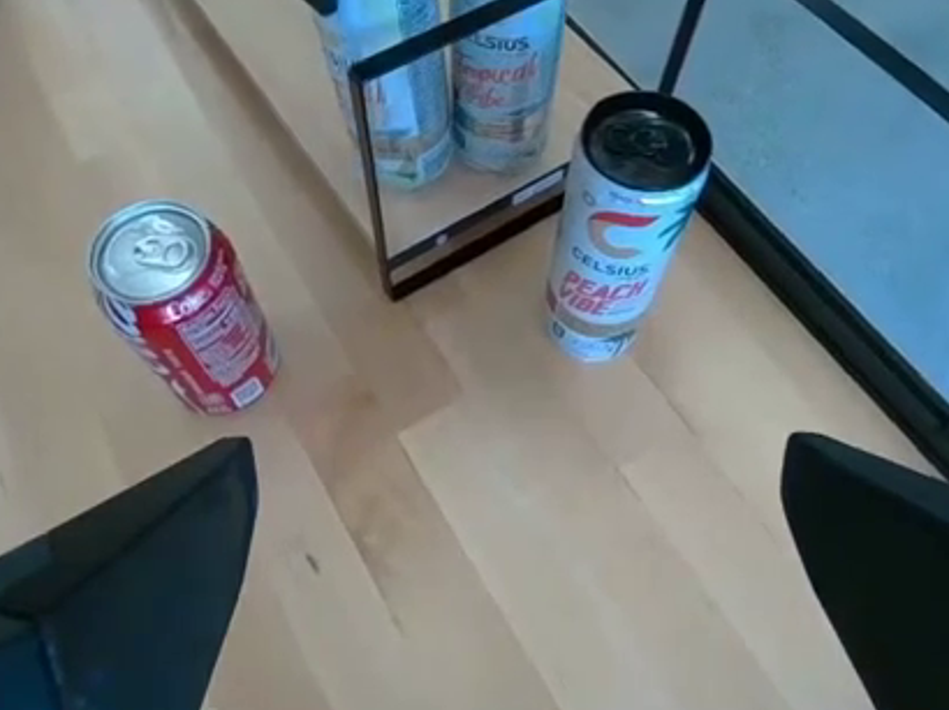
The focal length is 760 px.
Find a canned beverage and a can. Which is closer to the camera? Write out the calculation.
Canned beverage: at (174, 292), depth ≈ 32.1 cm
Can: at (508, 56), depth ≈ 36.1 cm
Compare the depths: 32.1 < 36.1
Answer: canned beverage
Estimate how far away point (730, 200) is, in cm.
46.9
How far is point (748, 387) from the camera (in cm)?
42.9
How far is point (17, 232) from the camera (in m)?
0.49
